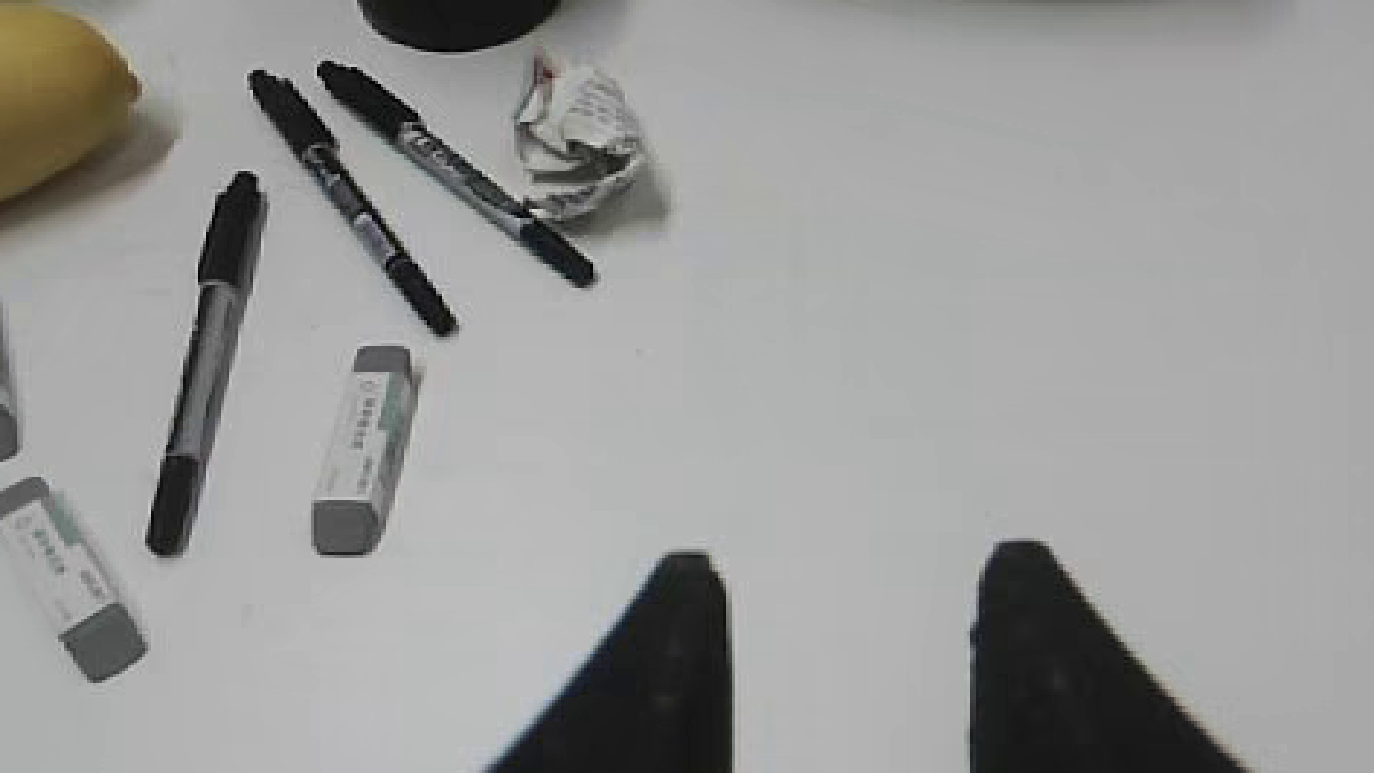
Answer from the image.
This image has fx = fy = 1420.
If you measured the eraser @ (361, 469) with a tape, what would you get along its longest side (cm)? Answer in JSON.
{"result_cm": 6.1}
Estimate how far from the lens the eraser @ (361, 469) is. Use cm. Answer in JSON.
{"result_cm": 37.7}
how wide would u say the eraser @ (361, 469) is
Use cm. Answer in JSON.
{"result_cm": 1.9}
